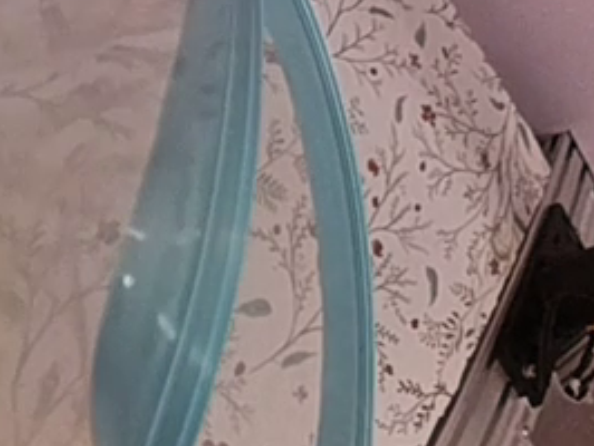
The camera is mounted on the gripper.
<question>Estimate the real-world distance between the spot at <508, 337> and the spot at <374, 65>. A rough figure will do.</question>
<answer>about 9 in</answer>
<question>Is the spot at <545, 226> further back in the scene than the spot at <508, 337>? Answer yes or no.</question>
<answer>yes</answer>
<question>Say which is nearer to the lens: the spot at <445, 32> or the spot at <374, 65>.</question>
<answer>the spot at <374, 65></answer>
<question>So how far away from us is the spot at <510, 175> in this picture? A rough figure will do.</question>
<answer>about 26 in</answer>
